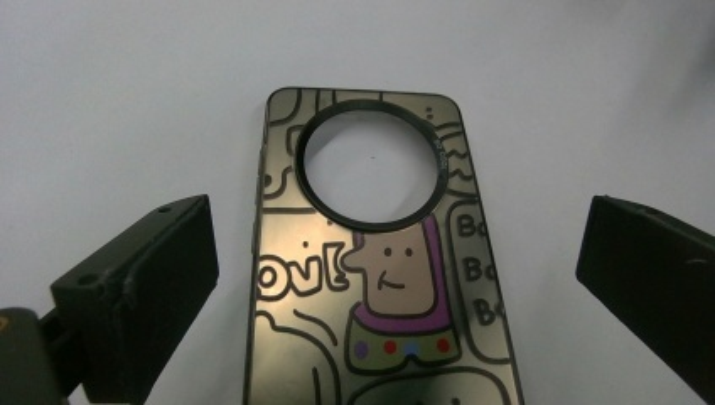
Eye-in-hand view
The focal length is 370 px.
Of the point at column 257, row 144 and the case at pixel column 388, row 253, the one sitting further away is the point at column 257, row 144.
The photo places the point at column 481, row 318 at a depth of 113 millimetres.
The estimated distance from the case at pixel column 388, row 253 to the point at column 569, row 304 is 71 millimetres.
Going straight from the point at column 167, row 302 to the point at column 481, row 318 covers 88 millimetres.
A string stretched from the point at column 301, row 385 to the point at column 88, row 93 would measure 141 millimetres.
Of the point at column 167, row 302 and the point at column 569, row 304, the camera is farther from the point at column 569, row 304.
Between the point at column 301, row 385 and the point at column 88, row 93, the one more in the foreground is the point at column 301, row 385.
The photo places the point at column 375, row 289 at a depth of 113 millimetres.
